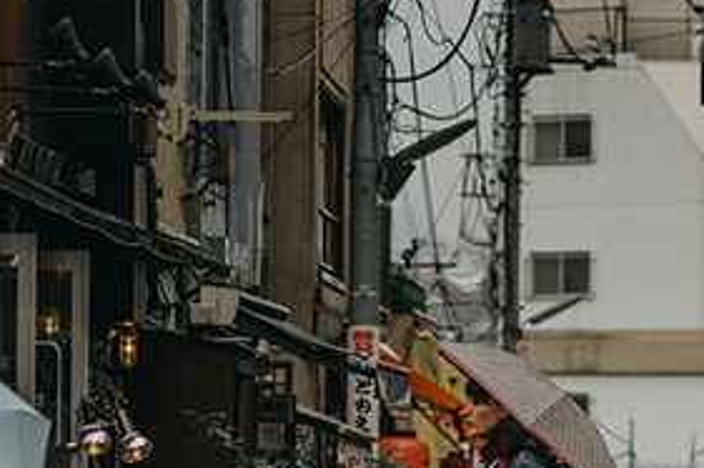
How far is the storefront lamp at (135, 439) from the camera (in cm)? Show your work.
Edges: (124, 408), (126, 464)
True size ≈ 38.2 cm
Size in pixels = √((126 − 124)² + (464 − 408)²) = 56 px
Focal length ≈ 2410 px
Depth = focal length × true size / size in pixels = 2410 × 38.2 / 56 = 1644.0 cm
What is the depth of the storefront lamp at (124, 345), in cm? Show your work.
Edges: (123, 321), (123, 370)
True size ≈ 36.8 cm
Size in pixels = 370 − 321 = 49 px
Depth = focal length × true size / size in pixels = 2410 × 36.8 / 49 = 1810.0 cm
